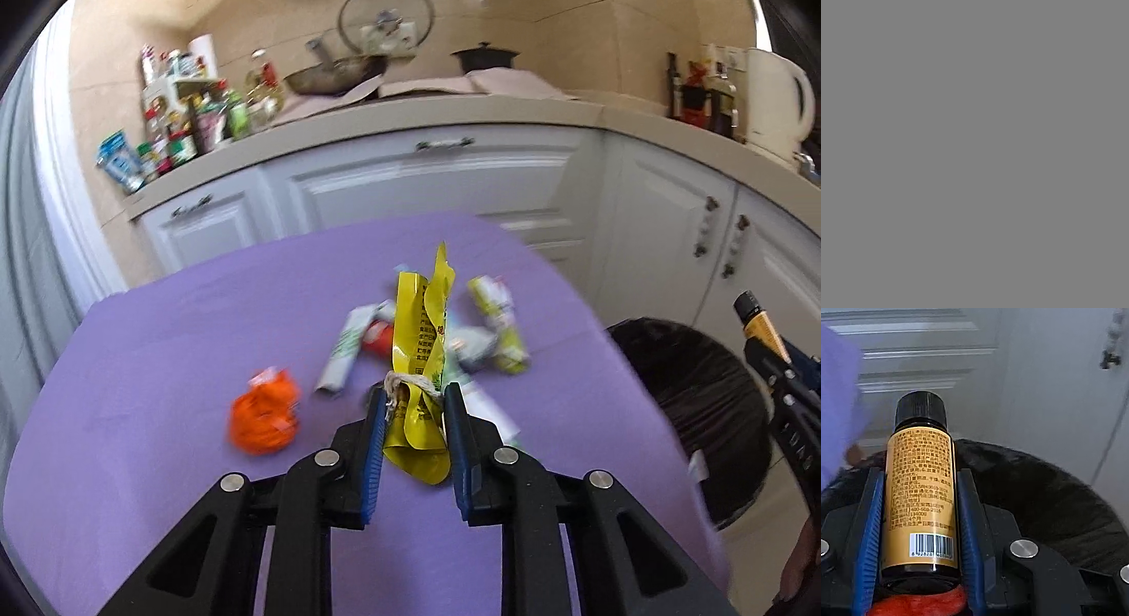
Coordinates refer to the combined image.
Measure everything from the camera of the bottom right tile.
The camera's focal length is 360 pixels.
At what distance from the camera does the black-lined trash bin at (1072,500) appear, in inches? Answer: Approx. 12.8 in.
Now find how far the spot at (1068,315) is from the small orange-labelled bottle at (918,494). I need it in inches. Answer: Approx. 22.2 in.
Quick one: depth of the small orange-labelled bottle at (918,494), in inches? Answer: Approx. 4.2 in.
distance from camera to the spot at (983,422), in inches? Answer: Approx. 38.6 in.
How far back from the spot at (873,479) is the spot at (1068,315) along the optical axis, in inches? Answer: Approx. 18.3 in.
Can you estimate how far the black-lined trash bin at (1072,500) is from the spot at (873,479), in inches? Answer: Approx. 9.8 in.
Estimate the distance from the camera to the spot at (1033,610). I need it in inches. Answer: Approx. 2.7 in.
